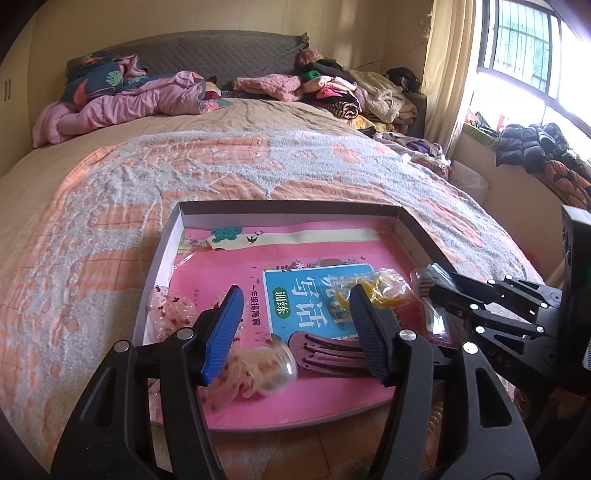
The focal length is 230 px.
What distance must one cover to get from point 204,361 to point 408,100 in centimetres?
202.6

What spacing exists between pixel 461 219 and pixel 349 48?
2.279 meters

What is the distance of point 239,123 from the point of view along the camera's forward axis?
74.0cm

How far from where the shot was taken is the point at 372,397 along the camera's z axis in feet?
0.438

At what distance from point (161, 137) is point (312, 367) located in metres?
0.608

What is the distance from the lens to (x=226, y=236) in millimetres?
255

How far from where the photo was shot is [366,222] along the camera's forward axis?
0.301m

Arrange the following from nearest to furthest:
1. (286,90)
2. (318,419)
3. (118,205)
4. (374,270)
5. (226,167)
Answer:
(318,419), (374,270), (118,205), (226,167), (286,90)

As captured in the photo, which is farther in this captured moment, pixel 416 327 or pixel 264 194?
pixel 264 194

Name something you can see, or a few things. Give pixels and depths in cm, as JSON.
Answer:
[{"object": "shallow cardboard box", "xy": [413, 222], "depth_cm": 27.8}, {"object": "dark maroon hair comb", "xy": [325, 351], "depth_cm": 15.4}, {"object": "pink workbook", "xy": [321, 295], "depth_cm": 20.5}]

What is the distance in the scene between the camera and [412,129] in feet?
4.858

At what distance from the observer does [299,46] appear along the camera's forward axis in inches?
55.98

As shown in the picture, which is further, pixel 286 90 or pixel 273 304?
pixel 286 90

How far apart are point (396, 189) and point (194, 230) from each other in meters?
0.388

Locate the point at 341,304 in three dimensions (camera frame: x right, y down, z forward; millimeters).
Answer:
(42, 62, 196)

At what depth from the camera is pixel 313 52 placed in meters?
1.414

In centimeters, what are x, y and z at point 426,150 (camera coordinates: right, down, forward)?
(83.1, -53.4, 119.2)

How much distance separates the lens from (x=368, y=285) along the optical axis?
0.670 ft
